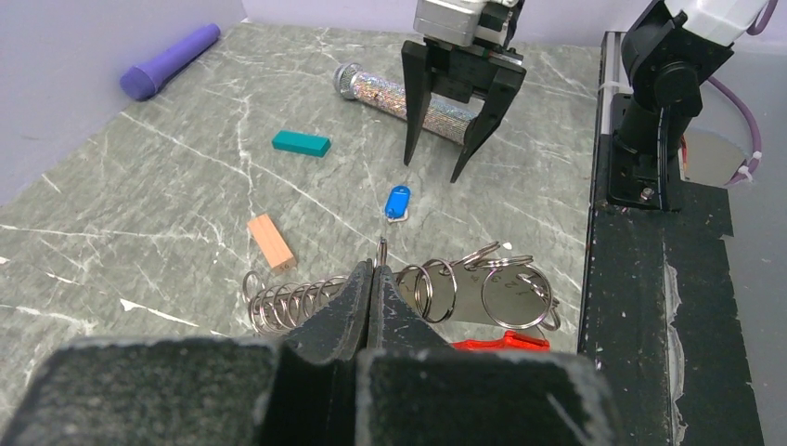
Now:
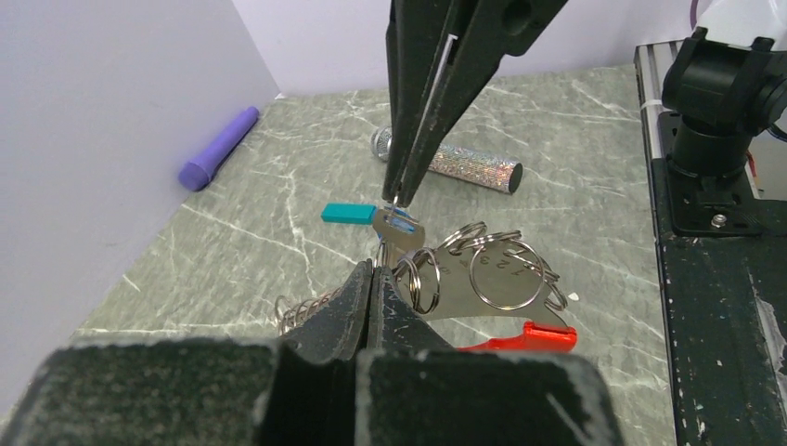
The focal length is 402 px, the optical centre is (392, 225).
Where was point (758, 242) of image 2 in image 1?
[676, 217]
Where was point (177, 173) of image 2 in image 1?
[120, 76]
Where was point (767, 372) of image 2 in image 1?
[661, 324]
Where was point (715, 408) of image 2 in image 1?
[612, 351]
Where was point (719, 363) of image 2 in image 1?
[623, 315]
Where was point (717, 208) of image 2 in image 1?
[648, 183]
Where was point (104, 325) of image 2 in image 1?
[13, 222]
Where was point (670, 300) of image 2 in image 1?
[593, 258]
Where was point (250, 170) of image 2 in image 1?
[202, 88]
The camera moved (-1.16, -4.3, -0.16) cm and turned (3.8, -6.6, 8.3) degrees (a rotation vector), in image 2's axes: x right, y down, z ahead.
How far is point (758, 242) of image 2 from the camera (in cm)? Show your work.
Same point in image 1: (676, 217)
Lens distortion: small
Without the rotation = (676, 217) rotated by (-3.8, 6.6, -8.3) degrees = (748, 196)
Parallax in y = 196 - 242 = -46 px
Pixels from centre = 196 - 225 = -29 px
Depth = (focal length · move down - pixels from centre · move ahead) / parallax = (402 · (-4.3) - (-29) · (-0.16)) / (-46) = (-1728.6 - 4.64) / (-46) = -1733.24 / (-46) = 37.7 cm
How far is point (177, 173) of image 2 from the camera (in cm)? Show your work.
Same point in image 1: (120, 76)
Lens distortion: small
Without the rotation = (120, 76) rotated by (-3.8, 6.6, -8.3) degrees = (172, 148)
Parallax in y = 148 - 173 = -25 px
Pixels from centre = 148 - 225 = -77 px
Depth = (focal length · move down - pixels from centre · move ahead) / parallax = (402 · (-4.3) - (-77) · (-0.16)) / (-25) = (-1728.6 - 12.32) / (-25) = -1740.92 / (-25) = 69.6 cm
